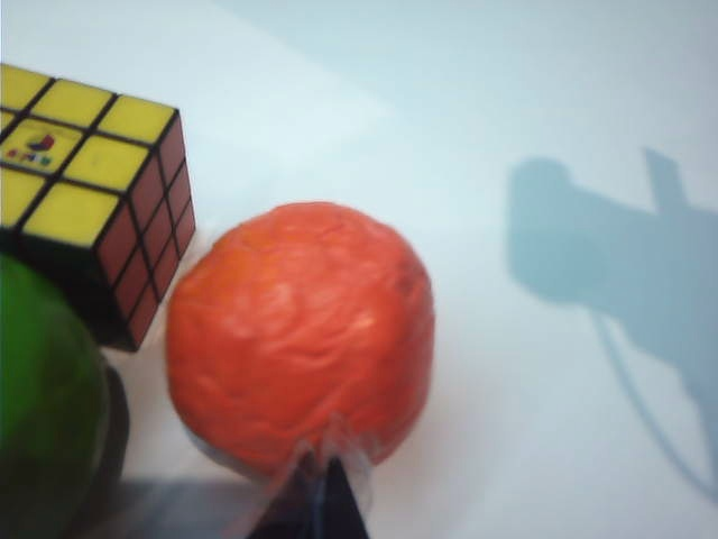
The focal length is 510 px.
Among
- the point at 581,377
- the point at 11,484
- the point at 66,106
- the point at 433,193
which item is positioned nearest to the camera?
the point at 11,484

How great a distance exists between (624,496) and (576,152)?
0.579 ft

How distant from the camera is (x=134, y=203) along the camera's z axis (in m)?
0.14

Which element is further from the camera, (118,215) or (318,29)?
(318,29)

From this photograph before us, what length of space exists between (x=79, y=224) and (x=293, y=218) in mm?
52

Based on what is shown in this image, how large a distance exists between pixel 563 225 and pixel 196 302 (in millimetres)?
183

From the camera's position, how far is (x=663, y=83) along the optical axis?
0.34 m

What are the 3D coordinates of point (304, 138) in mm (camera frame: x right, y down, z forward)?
(-30, -63, 242)

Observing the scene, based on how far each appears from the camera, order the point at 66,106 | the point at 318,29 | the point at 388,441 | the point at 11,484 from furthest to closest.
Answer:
the point at 318,29, the point at 66,106, the point at 388,441, the point at 11,484

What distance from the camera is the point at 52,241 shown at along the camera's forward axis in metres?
0.12

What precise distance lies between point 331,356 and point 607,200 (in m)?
0.20

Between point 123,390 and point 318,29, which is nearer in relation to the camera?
point 123,390

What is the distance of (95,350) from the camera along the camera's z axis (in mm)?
125

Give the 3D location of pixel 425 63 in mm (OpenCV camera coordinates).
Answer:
(33, -121, 297)

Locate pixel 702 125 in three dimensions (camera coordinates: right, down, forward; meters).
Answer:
(0.208, -0.091, 0.318)

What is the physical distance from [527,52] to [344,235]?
0.858 feet

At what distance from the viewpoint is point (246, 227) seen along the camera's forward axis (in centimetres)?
12.9

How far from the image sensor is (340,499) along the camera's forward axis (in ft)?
0.27

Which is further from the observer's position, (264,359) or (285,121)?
(285,121)

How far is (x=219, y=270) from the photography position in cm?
12.0

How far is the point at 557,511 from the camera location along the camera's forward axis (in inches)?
6.50

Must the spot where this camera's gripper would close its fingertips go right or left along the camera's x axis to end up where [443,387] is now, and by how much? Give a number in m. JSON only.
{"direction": "right", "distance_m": 0.036}

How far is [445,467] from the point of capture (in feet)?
0.55

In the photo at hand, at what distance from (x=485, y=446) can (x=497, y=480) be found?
0.036ft

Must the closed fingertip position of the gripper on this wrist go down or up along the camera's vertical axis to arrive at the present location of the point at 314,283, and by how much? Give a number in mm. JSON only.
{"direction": "up", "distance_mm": 35}

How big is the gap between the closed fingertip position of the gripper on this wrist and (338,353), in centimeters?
2.6

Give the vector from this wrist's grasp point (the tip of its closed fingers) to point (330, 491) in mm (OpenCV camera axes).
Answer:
(3, -2, -11)
